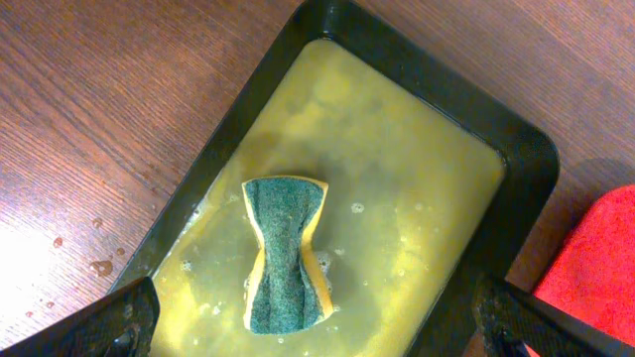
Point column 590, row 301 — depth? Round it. Around 24 centimeters.
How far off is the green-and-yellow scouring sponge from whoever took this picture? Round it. Around 19 centimeters.
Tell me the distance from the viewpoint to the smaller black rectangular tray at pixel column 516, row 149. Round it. Around 22 centimeters.
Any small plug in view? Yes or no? No.
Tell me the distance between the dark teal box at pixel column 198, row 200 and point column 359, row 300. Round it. I don't see a dark teal box.
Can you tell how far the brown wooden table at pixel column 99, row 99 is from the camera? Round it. Around 21 centimeters.
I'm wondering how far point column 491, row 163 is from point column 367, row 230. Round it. Around 11 centimeters.
